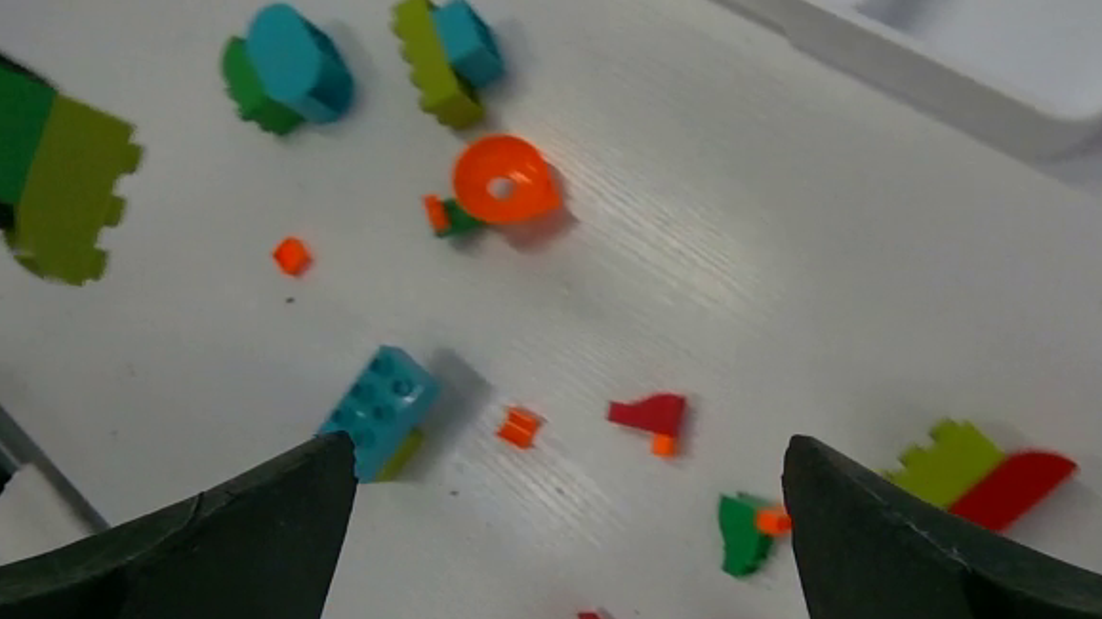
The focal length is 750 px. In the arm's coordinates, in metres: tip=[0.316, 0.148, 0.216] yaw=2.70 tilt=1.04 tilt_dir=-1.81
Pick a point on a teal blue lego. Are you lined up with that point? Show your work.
Teal blue lego: pixel (393, 395)
Where the gripper would land if lowered vertically: (728, 453)
Gap right in the image ≈ -0.151 m
Gap up in the image ≈ 0.027 m
Image right, in the arm's axes = (cos(yaw), sin(yaw)) = (cos(2.70), sin(2.70)) = (-0.904, 0.427)
Image up, in the arm's axes = (-sin(yaw), cos(yaw)) = (-0.427, -0.904)
Move = gap right × image right + gap up × image up = -0.151 × (-0.904, 0.427) + 0.027 × (-0.427, -0.904) = (0.125, -0.089) m
Target = tip + move = (0.316, 0.148) + (0.125, -0.089) = (0.441, 0.059) m
Distance to move = √(0.125² + (-0.089)²) = 0.153 m
Lined up (within 0.02 m)? 0.153 ≥ 0.02, so no
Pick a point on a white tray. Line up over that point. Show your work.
White tray: pixel (1017, 19)
Where the gripper would land if lowered vertically: (728, 453)
Gap right in the image ≈ 0.128 m
Gap up in the image ≈ 0.185 m
Image right, in the arm's axes = (cos(yaw), sin(yaw)) = (cos(2.70), sin(2.70)) = (-0.904, 0.427)
Image up, in the arm's axes = (-sin(yaw), cos(yaw)) = (-0.427, -0.904)
Move = gap right × image right + gap up × image up = 0.128 × (-0.904, 0.427) + 0.185 × (-0.427, -0.904) = (-0.195, -0.113) m
Target = tip + move = (0.316, 0.148) + (-0.195, -0.113) = (0.121, 0.035) m
Distance to move = √((-0.195)² + (-0.113)²) = 0.225 m
Lined up to begin with (within 0.02 m)? 0.225 ≥ 0.02, so no
